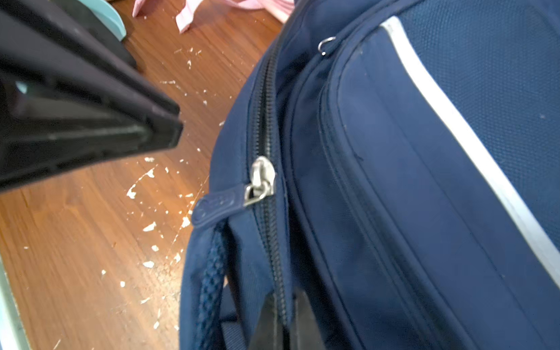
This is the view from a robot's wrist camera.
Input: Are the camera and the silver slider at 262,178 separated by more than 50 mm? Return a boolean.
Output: true
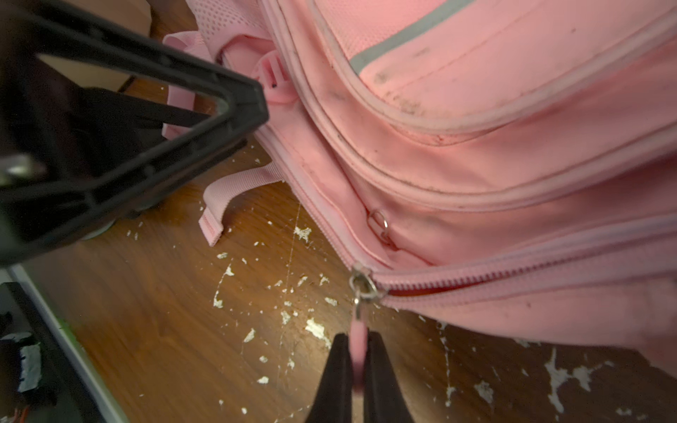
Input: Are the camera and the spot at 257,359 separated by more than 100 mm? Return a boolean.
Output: true
